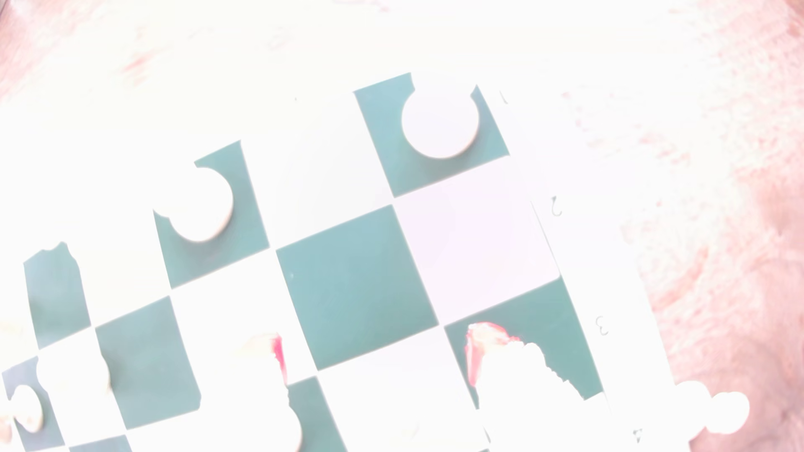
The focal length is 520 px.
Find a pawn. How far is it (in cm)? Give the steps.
Position in the image: (439, 110)
Opposite edges: (404, 106), (477, 129)
Span in the image = √((477 − 404)² + (129 − 106)²) = 77 px
True span ≈ 2.2 cm
Distance = focal length × true span / span in the image = 520 × 2.2 / 77 = 14.9 cm
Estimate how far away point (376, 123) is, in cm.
15.3
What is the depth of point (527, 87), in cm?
15.5
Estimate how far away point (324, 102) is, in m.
0.154
